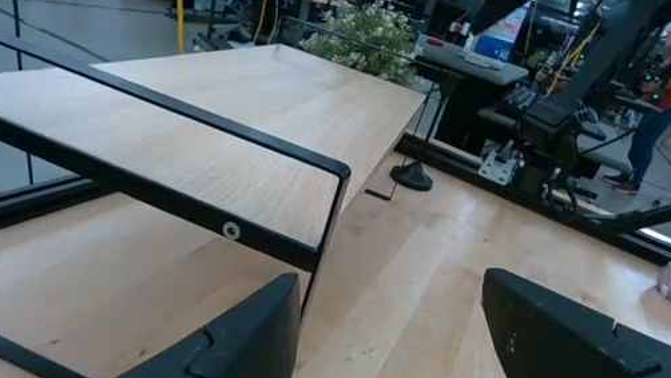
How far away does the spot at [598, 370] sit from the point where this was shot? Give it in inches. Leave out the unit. 2.4
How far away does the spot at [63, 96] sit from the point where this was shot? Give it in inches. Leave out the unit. 8.8
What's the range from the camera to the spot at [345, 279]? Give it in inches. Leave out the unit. 15.8
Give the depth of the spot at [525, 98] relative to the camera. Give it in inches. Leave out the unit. 41.1
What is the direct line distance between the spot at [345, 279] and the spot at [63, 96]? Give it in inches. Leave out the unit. 10.5
